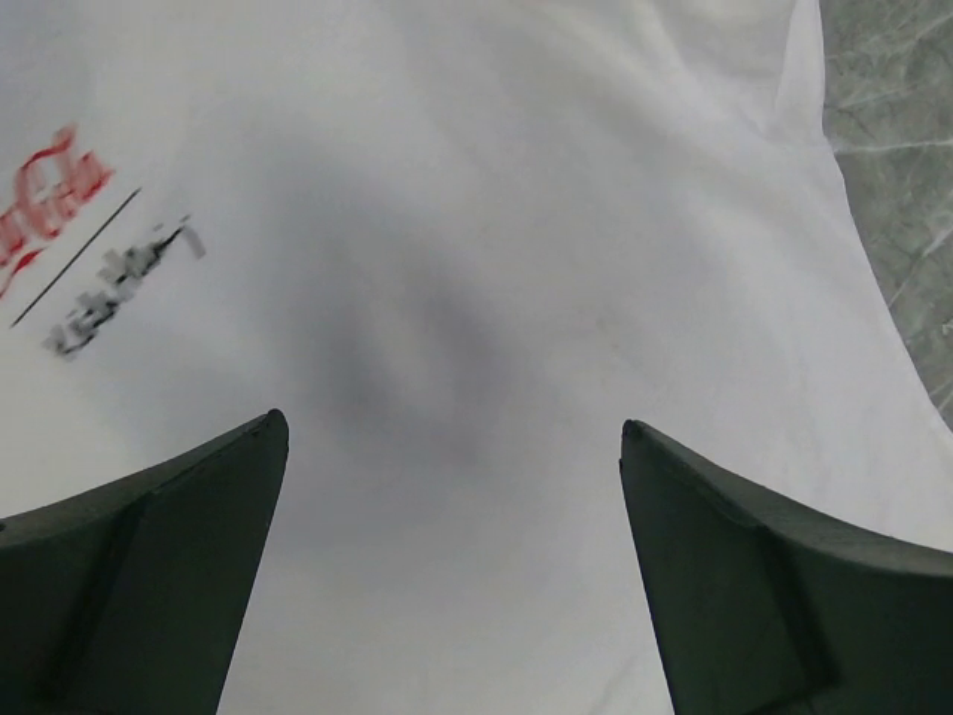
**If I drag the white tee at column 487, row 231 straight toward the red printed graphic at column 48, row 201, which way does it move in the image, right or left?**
left

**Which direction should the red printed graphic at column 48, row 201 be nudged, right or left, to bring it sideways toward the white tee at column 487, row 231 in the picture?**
right

